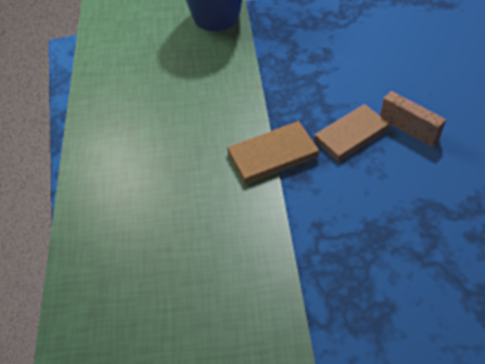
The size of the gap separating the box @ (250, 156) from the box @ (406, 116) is 0.084 meters.
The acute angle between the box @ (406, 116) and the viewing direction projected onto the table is 43 degrees.
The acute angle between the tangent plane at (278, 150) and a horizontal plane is 0 degrees.
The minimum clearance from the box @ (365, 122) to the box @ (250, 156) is 0.008 meters.
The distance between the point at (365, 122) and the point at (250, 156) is 0.127 meters.
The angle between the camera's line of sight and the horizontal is 54 degrees.
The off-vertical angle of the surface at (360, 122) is 90 degrees.
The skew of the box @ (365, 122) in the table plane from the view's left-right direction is 36 degrees.
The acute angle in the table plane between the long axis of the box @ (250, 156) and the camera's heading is 70 degrees.
